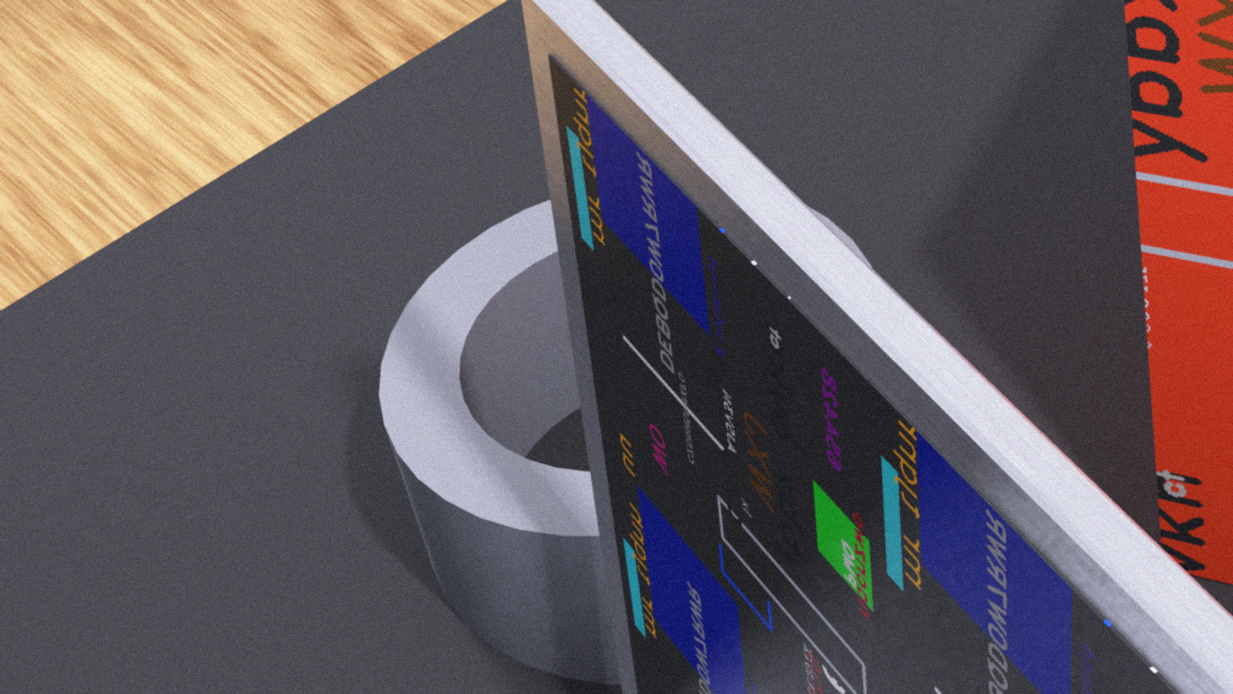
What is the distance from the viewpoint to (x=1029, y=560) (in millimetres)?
353

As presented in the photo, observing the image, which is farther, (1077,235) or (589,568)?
(1077,235)

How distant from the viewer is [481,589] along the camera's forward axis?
594 mm

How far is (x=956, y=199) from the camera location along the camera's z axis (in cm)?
68.9

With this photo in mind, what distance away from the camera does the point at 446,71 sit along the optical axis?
2.512 feet

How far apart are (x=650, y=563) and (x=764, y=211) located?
0.125 m

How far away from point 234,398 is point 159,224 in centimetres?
7.7

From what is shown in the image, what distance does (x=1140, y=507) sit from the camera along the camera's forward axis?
0.605 meters

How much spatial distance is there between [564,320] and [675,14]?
0.154 meters

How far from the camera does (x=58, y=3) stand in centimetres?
222.4

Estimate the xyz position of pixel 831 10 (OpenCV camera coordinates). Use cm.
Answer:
(5.9, -9.2, 75.4)

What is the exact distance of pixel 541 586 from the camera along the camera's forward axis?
0.578 metres

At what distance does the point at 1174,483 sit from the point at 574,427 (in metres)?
0.152

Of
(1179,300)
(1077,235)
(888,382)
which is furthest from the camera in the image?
(1077,235)

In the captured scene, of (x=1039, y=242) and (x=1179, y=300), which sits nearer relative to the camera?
(x=1179, y=300)

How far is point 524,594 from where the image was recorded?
584 millimetres

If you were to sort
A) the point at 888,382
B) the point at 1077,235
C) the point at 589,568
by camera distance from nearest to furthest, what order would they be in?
the point at 888,382, the point at 589,568, the point at 1077,235

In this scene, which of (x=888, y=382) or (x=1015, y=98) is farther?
(x=1015, y=98)

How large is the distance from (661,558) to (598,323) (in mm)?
48

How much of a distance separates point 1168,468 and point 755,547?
0.497 ft

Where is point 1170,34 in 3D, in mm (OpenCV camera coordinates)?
(98, -55, 488)

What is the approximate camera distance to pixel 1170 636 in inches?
12.85

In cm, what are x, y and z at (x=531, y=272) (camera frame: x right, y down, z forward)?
(-1.9, -1.7, 62.7)
